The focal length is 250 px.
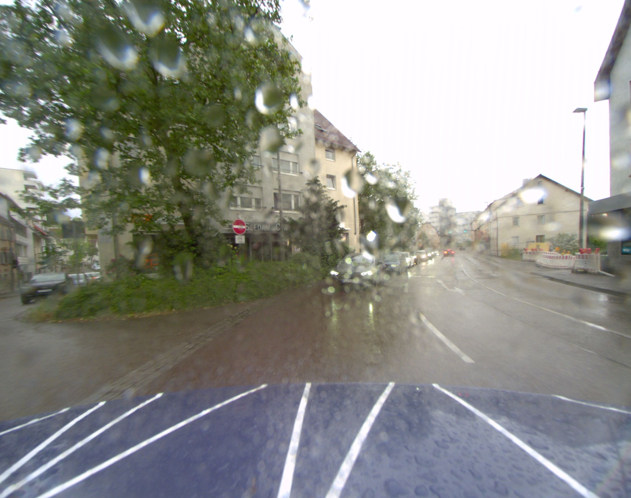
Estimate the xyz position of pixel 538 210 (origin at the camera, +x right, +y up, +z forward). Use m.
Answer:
(32.16, 5.46, 36.86)

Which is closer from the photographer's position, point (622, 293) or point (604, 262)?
point (622, 293)

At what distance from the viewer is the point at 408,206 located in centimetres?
3235

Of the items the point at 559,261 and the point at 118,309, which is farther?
the point at 559,261

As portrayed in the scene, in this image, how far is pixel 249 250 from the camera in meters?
18.3

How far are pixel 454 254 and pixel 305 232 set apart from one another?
150ft

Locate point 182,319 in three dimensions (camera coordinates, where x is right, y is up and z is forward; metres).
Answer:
(-3.80, -1.99, 6.84)

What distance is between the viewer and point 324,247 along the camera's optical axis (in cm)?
1418

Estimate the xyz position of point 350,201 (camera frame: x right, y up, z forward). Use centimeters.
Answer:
(331, 458, 2441)

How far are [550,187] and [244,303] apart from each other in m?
46.6

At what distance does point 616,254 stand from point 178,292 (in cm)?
1984

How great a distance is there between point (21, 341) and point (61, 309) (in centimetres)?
174

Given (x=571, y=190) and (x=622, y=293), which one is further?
(x=571, y=190)

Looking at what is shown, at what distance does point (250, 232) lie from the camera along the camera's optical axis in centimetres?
1530

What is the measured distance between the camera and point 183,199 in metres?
9.84

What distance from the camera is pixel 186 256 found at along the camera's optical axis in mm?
8806

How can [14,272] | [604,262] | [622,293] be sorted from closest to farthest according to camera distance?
[622,293] < [604,262] < [14,272]

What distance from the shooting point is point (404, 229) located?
117 ft

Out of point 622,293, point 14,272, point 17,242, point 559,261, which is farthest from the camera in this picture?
point 17,242

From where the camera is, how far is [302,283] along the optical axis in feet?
35.1

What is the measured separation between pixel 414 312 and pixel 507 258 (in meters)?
34.1

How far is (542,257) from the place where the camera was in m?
21.7

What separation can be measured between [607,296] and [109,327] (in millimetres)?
15832
